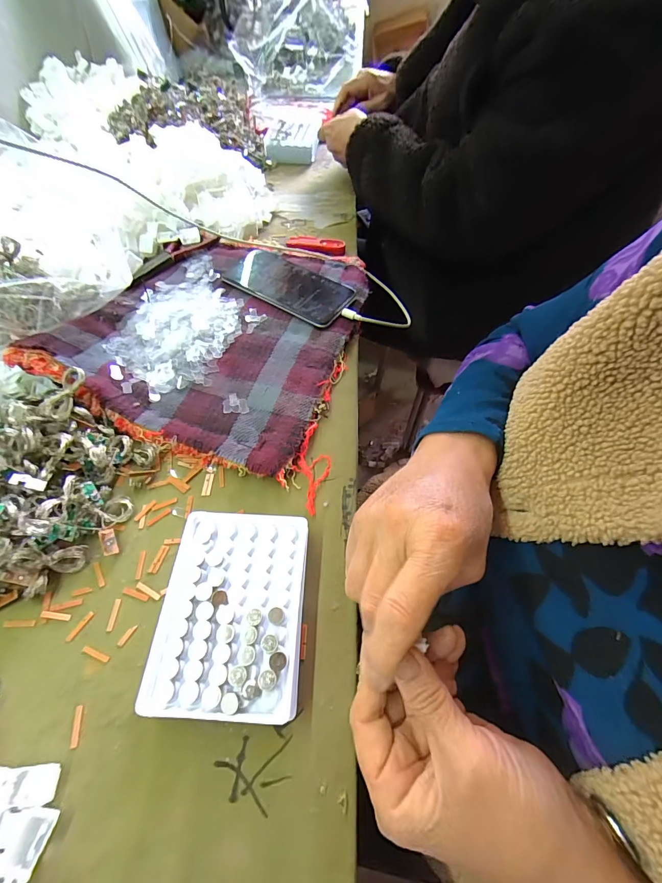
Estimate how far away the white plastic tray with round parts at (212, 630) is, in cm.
26.6
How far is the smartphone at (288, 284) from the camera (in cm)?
45.8
